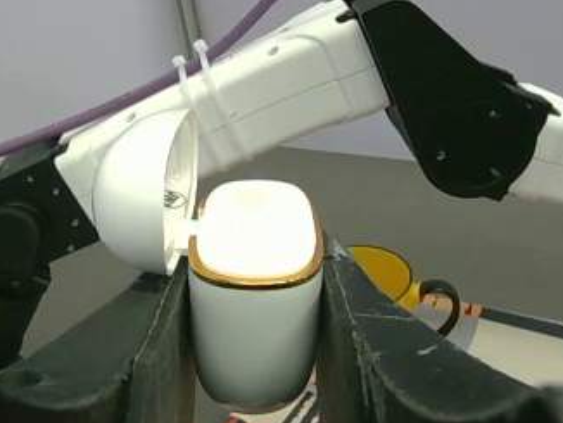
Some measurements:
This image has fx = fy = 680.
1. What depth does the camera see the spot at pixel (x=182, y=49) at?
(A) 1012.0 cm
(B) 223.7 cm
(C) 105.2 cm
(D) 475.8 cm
C
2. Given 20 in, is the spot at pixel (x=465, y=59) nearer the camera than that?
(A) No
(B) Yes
B
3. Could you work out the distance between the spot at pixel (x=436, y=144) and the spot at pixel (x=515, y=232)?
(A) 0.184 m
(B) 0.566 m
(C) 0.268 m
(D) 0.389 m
D
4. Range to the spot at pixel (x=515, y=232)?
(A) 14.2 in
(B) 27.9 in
B
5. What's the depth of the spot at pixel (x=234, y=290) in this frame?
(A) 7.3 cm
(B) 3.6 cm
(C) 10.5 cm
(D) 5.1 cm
C
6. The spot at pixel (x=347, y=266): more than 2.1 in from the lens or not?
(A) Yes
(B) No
A
